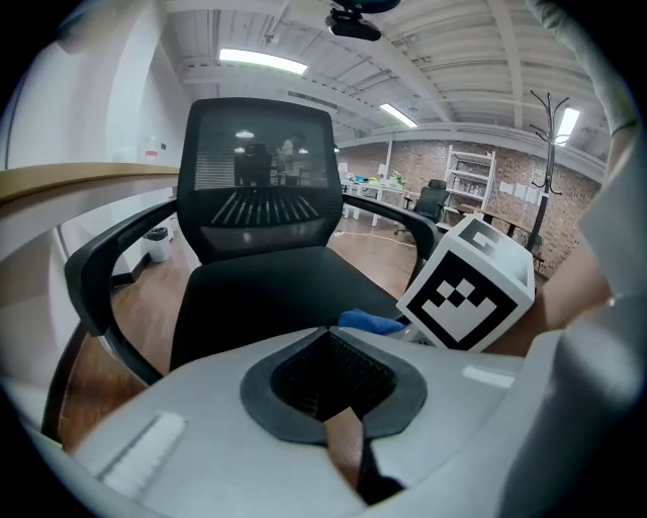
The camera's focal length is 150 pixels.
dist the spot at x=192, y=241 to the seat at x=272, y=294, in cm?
Straight-line distance, the spot at x=192, y=241 to the seat at x=272, y=294: 27.2 centimetres.
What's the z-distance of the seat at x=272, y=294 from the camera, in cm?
From the lens, the seat at x=272, y=294 is about 34.7 centimetres away.
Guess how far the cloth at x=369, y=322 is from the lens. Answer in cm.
The camera sees the cloth at x=369, y=322 at a depth of 19.7 centimetres.
